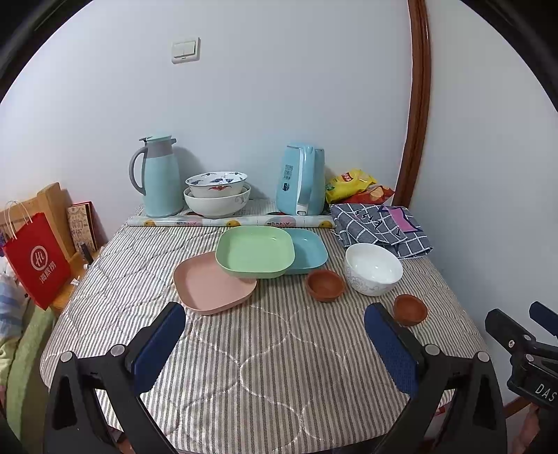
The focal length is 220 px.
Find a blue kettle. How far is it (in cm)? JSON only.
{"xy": [301, 188], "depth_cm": 51.6}
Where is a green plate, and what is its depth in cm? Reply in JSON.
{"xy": [248, 251], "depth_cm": 43.0}
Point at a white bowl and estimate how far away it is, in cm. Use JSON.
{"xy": [372, 270], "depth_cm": 41.8}
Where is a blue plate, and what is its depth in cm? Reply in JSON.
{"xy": [310, 253], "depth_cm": 47.7}
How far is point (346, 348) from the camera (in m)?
0.294
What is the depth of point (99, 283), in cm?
35.1
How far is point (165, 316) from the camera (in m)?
0.088
